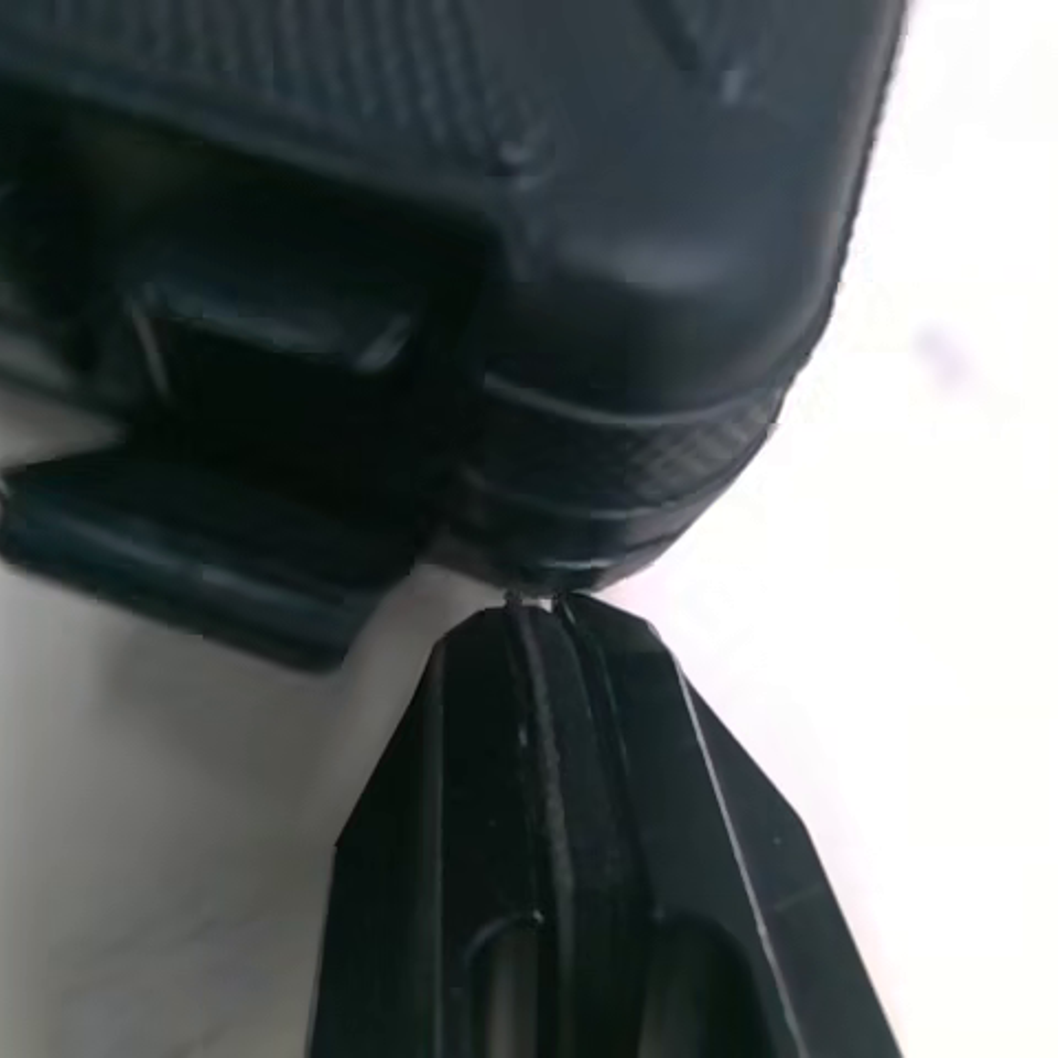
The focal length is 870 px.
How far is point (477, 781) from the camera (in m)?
0.061
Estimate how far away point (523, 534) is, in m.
0.068
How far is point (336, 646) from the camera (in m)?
0.064
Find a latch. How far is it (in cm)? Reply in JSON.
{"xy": [201, 552], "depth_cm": 6.3}
